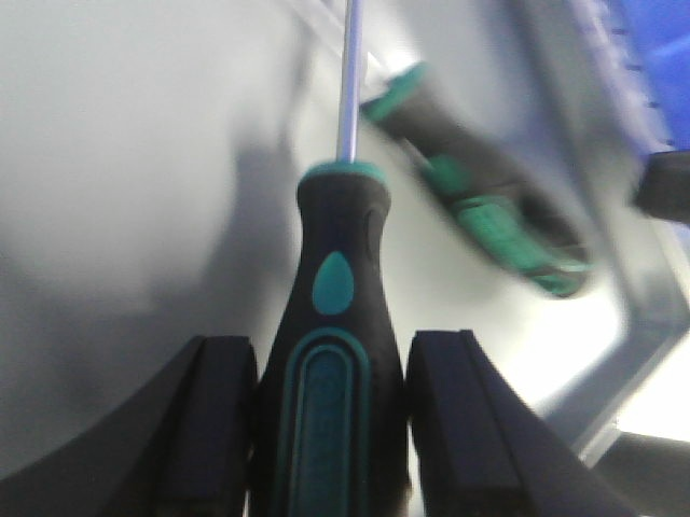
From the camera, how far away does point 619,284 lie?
10.71 inches

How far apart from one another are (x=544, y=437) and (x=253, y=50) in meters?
0.148

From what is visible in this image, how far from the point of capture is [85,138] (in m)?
0.138

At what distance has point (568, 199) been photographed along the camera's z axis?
0.262m

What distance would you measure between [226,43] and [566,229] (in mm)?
133

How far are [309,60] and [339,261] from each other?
111 mm

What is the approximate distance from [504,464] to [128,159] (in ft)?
0.394

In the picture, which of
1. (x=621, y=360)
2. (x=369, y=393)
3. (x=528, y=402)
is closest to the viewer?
(x=369, y=393)

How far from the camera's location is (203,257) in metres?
0.154

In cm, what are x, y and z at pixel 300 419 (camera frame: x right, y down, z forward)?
(-0.6, 3.1, 9.0)

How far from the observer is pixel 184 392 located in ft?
0.297

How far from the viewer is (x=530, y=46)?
27.3 centimetres

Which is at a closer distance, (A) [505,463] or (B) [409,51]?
(A) [505,463]

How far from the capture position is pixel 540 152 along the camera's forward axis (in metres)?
0.258

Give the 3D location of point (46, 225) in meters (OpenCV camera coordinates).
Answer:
(-0.071, -0.002, 0.132)

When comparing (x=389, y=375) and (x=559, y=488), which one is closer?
(x=559, y=488)

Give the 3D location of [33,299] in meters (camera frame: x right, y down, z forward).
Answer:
(-0.071, 0.015, 0.127)

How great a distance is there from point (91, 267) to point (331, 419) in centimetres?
8.1

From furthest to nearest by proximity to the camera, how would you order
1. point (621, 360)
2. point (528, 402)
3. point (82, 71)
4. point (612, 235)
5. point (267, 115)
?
1. point (612, 235)
2. point (621, 360)
3. point (528, 402)
4. point (267, 115)
5. point (82, 71)

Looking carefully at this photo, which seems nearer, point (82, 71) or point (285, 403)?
point (285, 403)

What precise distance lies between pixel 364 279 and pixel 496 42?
0.196 metres

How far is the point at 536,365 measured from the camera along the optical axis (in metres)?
0.221

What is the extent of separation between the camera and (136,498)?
0.067 metres
